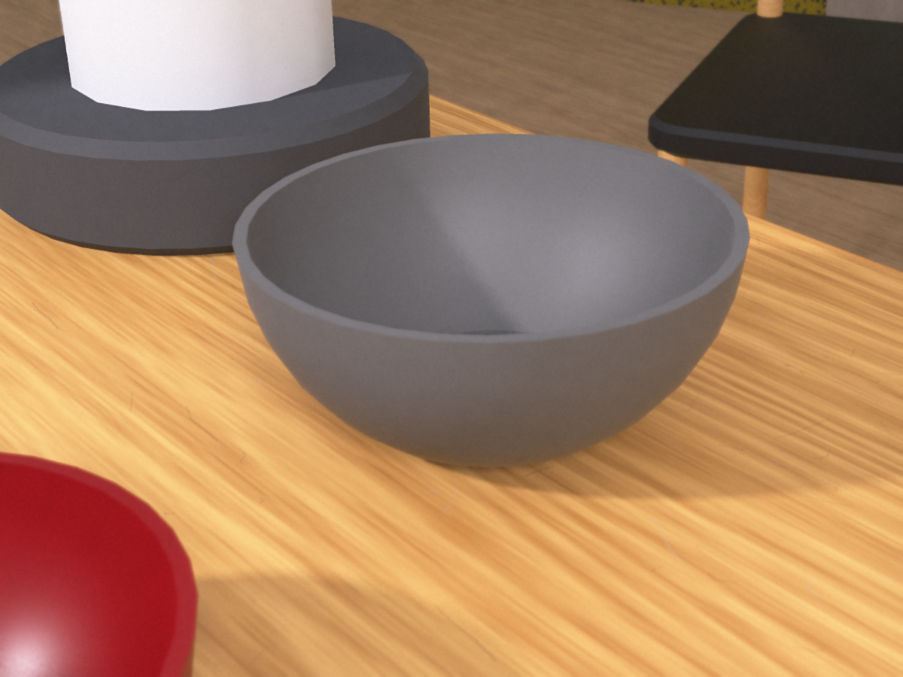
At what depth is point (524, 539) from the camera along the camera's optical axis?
12.03 inches

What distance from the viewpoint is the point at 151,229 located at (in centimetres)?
42.5

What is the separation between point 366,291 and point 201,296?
61mm

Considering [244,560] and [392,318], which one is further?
[392,318]

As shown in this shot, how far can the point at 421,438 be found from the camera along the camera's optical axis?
0.30m

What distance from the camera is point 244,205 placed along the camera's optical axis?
0.42 metres

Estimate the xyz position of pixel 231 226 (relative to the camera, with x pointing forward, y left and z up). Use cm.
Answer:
(42.6, 6.3, 3.2)

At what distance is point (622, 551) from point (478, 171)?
0.12 m

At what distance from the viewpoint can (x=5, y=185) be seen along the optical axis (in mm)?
447

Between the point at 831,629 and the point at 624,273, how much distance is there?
0.12 meters

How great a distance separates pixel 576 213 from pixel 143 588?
0.17 meters

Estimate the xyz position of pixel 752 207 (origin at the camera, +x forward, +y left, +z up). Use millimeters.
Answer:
(1792, -361, 158)

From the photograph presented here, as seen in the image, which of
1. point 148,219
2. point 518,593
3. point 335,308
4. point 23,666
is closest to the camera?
point 23,666

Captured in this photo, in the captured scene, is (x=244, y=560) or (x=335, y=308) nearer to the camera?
(x=244, y=560)

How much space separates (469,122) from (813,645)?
0.961 ft

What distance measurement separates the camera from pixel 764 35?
162.1cm

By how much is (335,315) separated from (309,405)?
0.07 m

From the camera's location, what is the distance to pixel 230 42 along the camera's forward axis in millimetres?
434

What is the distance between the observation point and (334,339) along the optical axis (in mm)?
291

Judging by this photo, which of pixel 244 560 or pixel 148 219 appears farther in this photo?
pixel 148 219

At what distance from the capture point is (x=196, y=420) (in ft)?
1.15

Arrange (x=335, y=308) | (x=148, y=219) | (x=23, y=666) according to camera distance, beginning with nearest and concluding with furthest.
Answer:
(x=23, y=666), (x=335, y=308), (x=148, y=219)

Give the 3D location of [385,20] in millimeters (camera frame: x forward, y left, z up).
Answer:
(3357, 148, 715)
